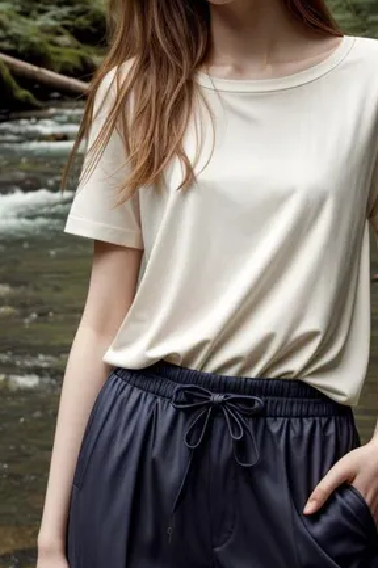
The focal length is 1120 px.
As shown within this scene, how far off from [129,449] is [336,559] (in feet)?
1.10

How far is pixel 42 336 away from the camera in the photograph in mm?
7562

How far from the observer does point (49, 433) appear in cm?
590

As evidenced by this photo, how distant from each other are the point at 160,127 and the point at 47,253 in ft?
27.1

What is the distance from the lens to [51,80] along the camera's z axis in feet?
20.6

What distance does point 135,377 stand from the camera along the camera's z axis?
1723 mm

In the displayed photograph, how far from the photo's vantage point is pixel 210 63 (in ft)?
5.97

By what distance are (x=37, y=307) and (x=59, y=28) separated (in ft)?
44.6

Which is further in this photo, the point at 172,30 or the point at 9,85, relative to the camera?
the point at 9,85

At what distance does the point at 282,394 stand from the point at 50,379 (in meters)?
5.24

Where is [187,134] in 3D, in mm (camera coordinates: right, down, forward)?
(-3, -231, 1725)

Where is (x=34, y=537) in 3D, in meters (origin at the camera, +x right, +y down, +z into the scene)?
(-0.64, 1.05, 4.78)

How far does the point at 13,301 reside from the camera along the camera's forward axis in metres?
8.40

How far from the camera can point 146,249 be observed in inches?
71.4

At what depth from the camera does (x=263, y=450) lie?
159cm

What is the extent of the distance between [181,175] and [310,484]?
0.49 m

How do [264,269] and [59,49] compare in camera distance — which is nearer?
[264,269]

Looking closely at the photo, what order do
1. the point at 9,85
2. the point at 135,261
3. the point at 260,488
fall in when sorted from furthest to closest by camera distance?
the point at 9,85, the point at 135,261, the point at 260,488

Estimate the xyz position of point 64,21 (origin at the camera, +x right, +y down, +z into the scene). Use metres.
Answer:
(-2.41, -5.09, 21.61)

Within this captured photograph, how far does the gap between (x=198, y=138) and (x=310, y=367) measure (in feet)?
1.28

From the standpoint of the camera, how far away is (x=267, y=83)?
1.71 m

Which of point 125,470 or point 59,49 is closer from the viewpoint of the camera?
point 125,470

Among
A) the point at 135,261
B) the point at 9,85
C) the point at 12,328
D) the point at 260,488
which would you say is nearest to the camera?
the point at 260,488
